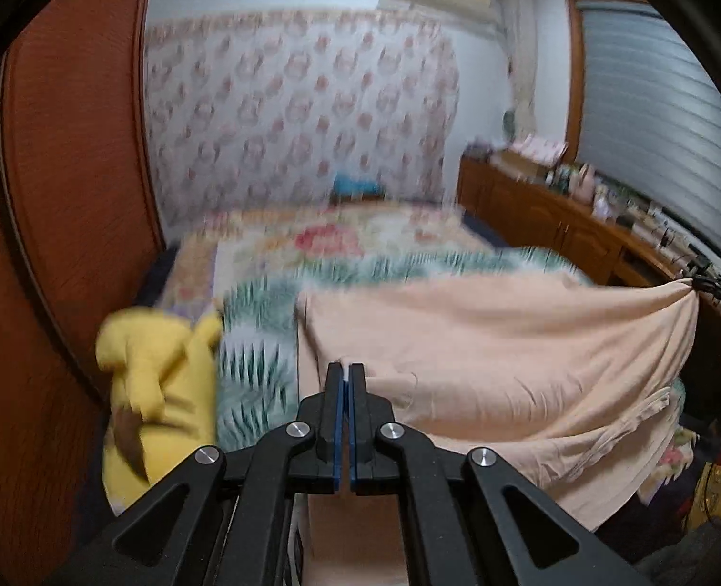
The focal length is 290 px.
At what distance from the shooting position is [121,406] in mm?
249

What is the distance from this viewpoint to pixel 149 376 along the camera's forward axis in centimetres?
30.3

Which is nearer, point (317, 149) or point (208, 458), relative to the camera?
point (208, 458)

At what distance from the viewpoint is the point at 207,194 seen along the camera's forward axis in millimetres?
1731

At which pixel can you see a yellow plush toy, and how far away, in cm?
(158,376), 31.9 cm

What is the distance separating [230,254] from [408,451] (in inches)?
41.01

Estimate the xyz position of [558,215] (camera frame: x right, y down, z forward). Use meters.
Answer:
(1.094, -0.434, 1.321)

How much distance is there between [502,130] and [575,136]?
71.0 centimetres

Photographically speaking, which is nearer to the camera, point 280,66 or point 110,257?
point 110,257

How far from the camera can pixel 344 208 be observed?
144.4 cm

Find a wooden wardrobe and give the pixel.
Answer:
[68, 219]

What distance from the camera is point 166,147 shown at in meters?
1.447

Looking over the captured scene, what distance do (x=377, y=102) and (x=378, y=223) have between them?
104.7 centimetres

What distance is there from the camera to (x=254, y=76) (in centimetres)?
139.0

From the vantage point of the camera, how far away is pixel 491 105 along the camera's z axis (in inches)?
71.44

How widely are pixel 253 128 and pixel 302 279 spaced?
168.4cm

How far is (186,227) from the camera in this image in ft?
5.923

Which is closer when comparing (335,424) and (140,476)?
(335,424)

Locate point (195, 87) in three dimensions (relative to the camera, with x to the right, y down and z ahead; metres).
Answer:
(-1.010, -1.304, 1.293)

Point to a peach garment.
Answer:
[497,352]
